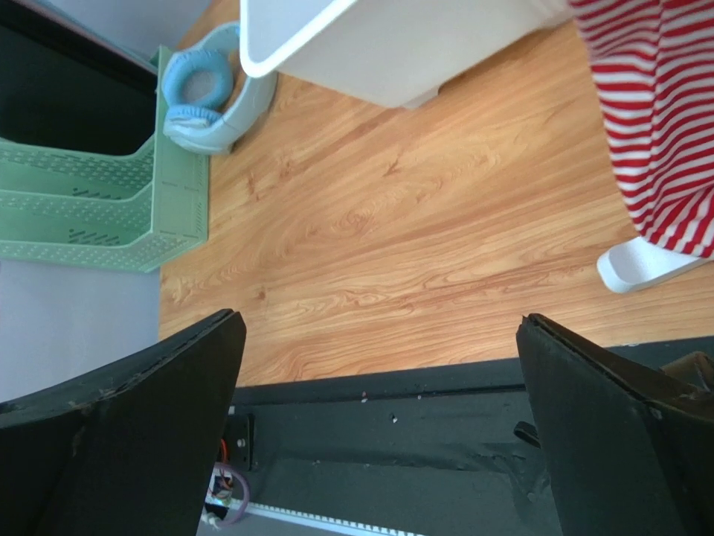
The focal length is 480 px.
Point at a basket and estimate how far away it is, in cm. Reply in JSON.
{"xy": [78, 209], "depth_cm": 82.4}
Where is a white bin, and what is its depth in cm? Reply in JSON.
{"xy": [379, 49], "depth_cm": 36.0}
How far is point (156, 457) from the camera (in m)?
0.096
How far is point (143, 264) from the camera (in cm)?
88.7
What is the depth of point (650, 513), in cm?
7.4
